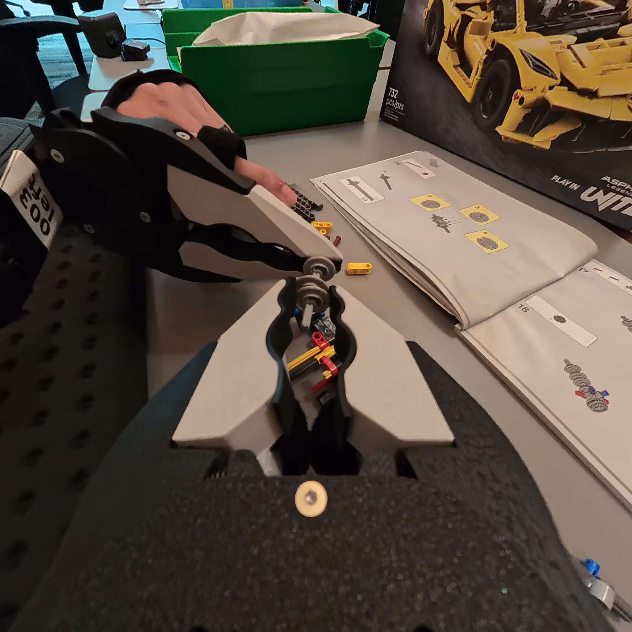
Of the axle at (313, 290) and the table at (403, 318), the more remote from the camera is the table.
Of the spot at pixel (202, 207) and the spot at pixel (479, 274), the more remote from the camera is the spot at pixel (479, 274).
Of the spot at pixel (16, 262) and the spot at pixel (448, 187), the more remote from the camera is the spot at pixel (448, 187).
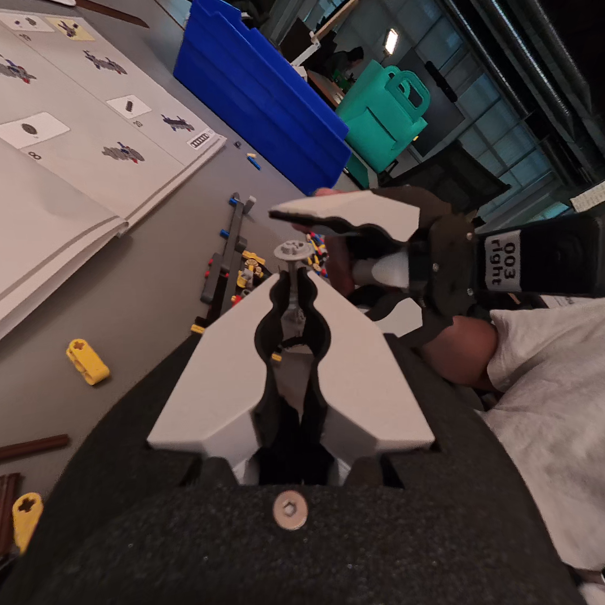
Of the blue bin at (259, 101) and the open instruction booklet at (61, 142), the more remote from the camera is the blue bin.
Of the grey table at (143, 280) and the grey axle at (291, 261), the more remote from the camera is the grey table.
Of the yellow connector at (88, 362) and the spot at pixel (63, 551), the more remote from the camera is the yellow connector at (88, 362).
